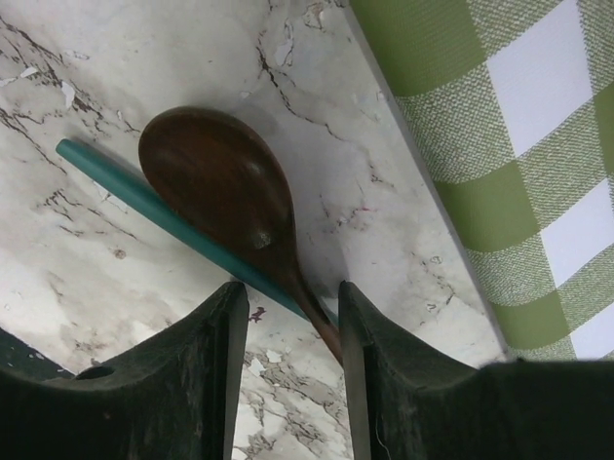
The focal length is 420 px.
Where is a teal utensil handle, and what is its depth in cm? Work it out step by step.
Location: (125, 190)
Edges: (61, 140), (298, 307)
Size in the image = √((298 − 61)² + (307 − 140)²) = 290 px
Actual size ≈ 8.9 cm
Depth = focal length × actual size / size in the image = 420 × 8.9 / 290 = 12.9 cm
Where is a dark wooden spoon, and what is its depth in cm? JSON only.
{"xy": [216, 186], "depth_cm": 10.9}
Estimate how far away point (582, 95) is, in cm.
9.6
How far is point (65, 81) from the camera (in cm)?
10.7
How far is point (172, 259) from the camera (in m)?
0.14
